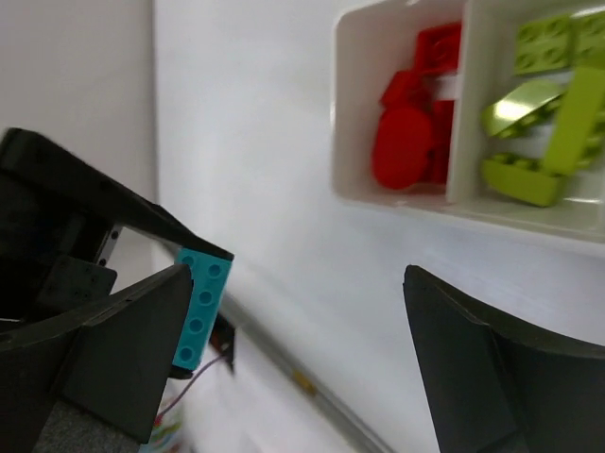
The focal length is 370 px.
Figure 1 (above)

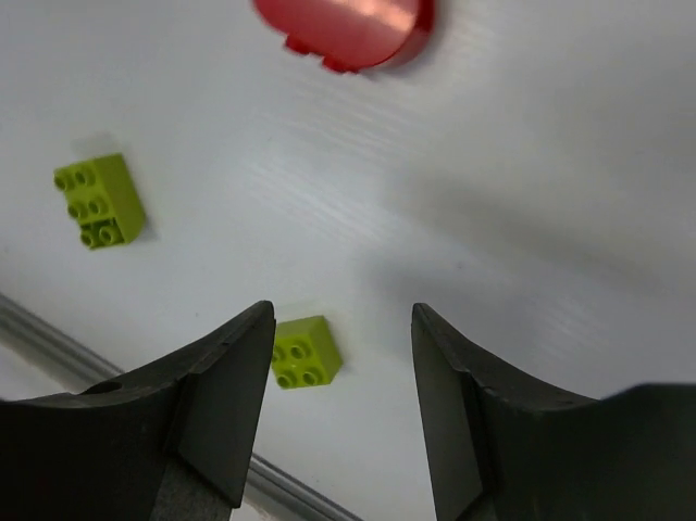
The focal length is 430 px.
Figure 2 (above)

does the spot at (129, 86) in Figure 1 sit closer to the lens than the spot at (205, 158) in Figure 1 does No
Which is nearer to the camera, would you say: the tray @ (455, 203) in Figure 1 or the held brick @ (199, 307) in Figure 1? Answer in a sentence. Of the tray @ (455, 203) in Figure 1 and the held brick @ (199, 307) in Figure 1, the camera is closer to the held brick.
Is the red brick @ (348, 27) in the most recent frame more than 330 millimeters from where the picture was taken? No
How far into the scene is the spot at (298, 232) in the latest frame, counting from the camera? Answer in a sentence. The estimated depth of the spot at (298, 232) in the latest frame from the camera is 213 millimeters.
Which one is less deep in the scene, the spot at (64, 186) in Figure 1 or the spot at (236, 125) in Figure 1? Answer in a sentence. Between the spot at (64, 186) in Figure 1 and the spot at (236, 125) in Figure 1, the one closer to the camera is the spot at (64, 186) in Figure 1.
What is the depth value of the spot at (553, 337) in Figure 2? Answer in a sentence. The camera is separated from the spot at (553, 337) in Figure 2 by 191 millimeters.
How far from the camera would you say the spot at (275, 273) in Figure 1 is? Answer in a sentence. The estimated depth of the spot at (275, 273) in Figure 1 from the camera is 551 millimeters.
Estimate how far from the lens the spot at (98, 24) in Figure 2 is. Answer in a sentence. The spot at (98, 24) in Figure 2 is at a depth of 206 millimeters.
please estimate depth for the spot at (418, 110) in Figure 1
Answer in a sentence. The spot at (418, 110) in Figure 1 has a depth from the camera of 267 millimeters.
